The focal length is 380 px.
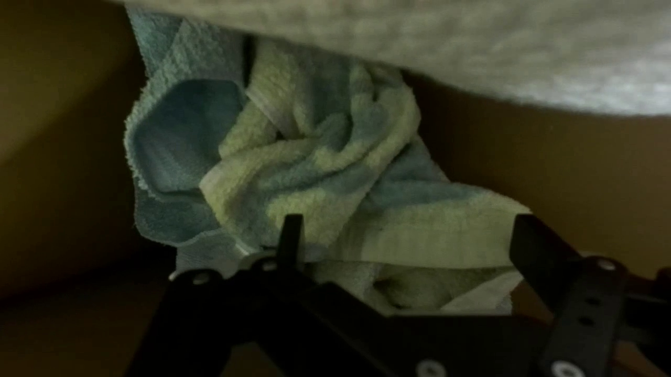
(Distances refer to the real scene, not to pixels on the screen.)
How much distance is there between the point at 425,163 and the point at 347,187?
0.04 meters

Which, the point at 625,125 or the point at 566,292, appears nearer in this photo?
the point at 566,292

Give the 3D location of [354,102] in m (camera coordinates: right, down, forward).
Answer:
(0.008, -0.041, 0.179)

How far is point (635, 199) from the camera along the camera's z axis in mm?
172

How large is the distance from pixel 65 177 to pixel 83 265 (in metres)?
0.06

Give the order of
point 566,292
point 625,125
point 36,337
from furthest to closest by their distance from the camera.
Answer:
point 36,337, point 625,125, point 566,292

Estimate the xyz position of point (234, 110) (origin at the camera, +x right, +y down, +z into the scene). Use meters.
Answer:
(-0.054, -0.042, 0.203)

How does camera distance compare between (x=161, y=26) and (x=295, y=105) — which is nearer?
(x=295, y=105)

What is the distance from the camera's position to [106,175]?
0.22 metres

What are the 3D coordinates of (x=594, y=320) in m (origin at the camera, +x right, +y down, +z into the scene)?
(0.057, 0.029, 0.086)

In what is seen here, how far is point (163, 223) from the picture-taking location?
0.794 ft

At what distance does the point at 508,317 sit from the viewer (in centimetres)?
9.6

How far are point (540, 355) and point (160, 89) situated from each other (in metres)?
0.16

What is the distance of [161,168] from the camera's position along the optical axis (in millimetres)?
175

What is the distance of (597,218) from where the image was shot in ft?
0.59

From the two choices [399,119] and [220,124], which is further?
[220,124]

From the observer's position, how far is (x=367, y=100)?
0.18 metres

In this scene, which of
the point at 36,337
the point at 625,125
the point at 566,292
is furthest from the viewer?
the point at 36,337

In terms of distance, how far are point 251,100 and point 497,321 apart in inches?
5.33

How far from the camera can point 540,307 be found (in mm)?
202

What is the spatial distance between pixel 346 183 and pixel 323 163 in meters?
0.01

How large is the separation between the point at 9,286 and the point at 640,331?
0.28 meters

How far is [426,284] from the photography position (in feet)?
0.66
